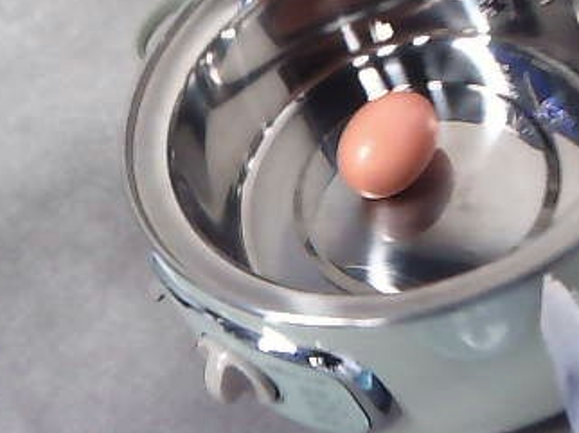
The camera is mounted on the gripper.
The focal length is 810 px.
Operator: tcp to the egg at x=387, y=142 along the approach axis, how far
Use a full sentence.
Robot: The forward distance from the fingertips along the approach axis to the egg at x=387, y=142 is 0.237 m.
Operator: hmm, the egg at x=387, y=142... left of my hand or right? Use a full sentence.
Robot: To grasp the egg at x=387, y=142, the jaws have to slide right.
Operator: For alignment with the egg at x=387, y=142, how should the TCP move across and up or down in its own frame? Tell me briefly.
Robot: You'd move 0.053 m to the right and 0.057 m down.
